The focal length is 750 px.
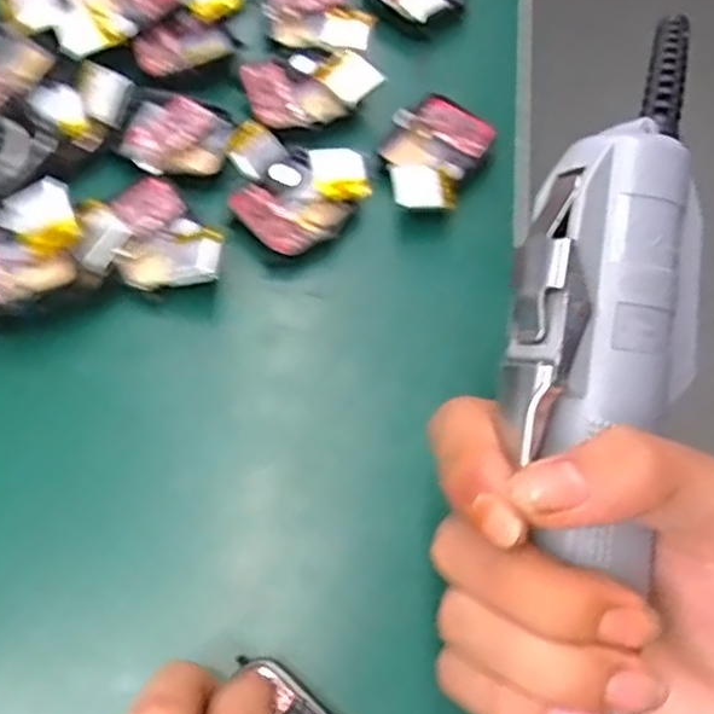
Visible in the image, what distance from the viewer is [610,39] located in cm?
128.4

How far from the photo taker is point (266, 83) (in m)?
0.31

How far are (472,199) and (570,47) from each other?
3.786 feet

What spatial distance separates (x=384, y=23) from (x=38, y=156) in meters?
0.16

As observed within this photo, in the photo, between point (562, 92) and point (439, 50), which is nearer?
point (439, 50)

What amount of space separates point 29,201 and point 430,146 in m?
0.16

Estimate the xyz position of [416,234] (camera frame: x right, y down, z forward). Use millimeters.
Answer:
(23, -48, 294)

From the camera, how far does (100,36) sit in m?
0.30

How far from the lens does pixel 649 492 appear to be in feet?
0.54

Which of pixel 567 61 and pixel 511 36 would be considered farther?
pixel 567 61

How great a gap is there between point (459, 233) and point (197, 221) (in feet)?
0.34

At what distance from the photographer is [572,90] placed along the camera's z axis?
4.352 feet

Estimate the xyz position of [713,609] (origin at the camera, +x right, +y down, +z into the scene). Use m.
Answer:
(0.086, 0.061, 0.183)

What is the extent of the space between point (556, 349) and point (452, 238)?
12.6 cm

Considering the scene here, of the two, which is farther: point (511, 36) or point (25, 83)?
point (511, 36)

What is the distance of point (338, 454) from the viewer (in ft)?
0.96

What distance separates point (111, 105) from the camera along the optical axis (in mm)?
288

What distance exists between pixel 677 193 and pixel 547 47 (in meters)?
1.25

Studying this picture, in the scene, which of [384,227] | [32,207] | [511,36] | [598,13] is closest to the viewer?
[32,207]

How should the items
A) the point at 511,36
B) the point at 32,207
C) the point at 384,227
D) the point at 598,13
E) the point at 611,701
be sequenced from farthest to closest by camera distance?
the point at 598,13
the point at 511,36
the point at 384,227
the point at 32,207
the point at 611,701

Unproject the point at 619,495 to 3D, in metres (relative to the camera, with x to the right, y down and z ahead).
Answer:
(0.057, 0.030, 0.165)

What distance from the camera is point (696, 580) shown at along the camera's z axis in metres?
0.18

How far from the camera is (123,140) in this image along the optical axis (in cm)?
29.0
